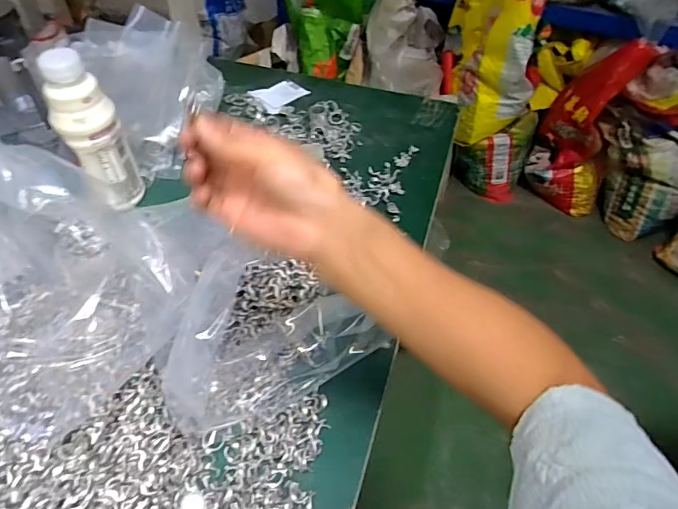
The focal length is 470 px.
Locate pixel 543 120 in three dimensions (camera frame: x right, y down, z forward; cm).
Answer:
(69.4, -45.6, 160.5)

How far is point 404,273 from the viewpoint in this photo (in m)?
0.30

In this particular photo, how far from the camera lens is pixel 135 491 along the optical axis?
37.4 cm

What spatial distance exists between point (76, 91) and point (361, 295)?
0.39 meters

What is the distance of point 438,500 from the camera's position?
3.318ft

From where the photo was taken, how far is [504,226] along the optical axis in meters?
1.77

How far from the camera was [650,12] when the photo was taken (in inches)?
55.30

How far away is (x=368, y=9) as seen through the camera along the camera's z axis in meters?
1.56

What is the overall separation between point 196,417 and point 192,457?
3.4 cm

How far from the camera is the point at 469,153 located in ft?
5.52

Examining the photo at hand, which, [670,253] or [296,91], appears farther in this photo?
[670,253]

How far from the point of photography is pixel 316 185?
10.87 inches

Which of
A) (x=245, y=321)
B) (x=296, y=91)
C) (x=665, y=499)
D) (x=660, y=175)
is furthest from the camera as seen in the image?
(x=660, y=175)

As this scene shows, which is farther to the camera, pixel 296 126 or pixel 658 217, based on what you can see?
pixel 658 217

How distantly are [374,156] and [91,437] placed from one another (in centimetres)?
49.5

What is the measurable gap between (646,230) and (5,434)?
1.84m

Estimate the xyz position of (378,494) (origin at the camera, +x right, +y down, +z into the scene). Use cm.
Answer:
(9.5, 57.1, 111.8)

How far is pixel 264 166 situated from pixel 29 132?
1.846ft

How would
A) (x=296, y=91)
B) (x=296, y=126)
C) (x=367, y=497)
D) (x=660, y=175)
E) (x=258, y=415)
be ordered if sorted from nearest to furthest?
(x=258, y=415), (x=296, y=126), (x=296, y=91), (x=367, y=497), (x=660, y=175)

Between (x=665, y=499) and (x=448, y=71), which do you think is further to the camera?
(x=448, y=71)

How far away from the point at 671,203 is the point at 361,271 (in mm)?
1641

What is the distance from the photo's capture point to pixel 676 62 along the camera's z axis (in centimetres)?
152.8

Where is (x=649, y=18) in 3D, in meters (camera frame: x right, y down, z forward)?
(0.911, -0.691, 1.390)
